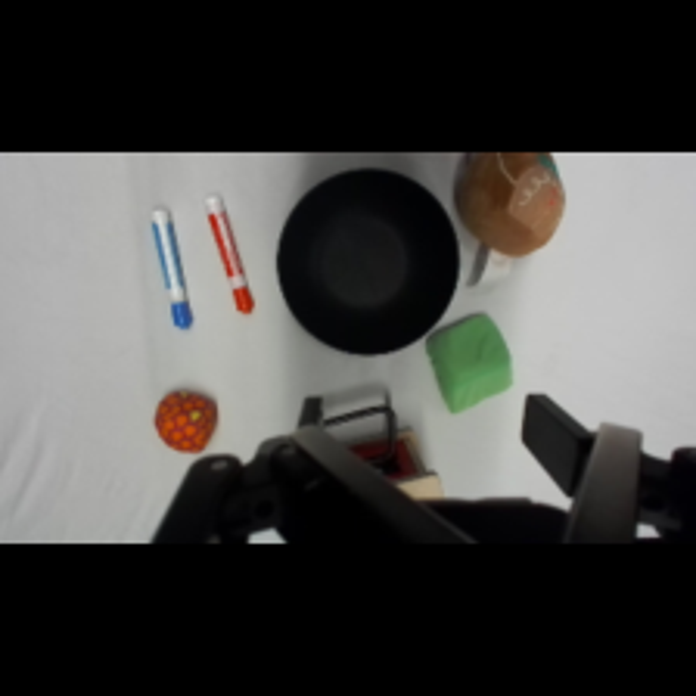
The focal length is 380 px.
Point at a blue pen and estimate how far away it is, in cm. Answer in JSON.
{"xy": [172, 268], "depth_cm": 39.7}
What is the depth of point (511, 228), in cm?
35.6
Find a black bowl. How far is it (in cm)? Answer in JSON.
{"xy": [371, 259], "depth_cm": 41.9}
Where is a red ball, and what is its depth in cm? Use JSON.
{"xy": [184, 421], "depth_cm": 39.6}
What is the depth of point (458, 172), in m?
0.410
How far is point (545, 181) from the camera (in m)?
0.336
